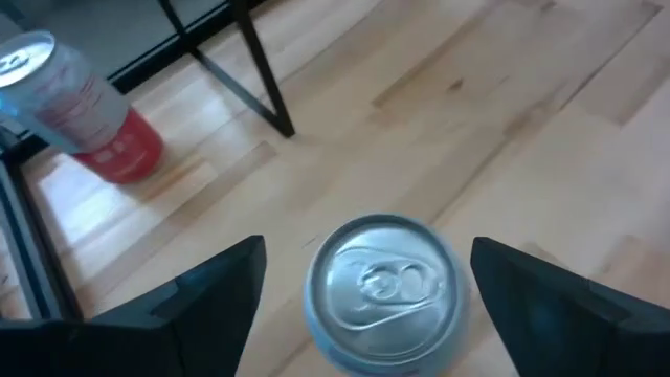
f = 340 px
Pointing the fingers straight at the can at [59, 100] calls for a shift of 20.2cm to the left and 3.6cm up.
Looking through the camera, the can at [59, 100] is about 23.0cm away.
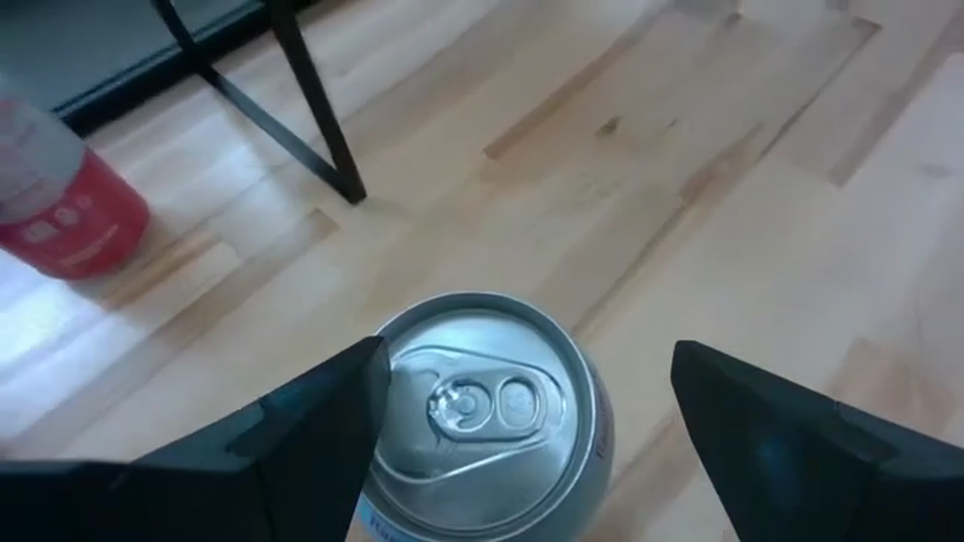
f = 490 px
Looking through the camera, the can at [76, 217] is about 25.0cm away.
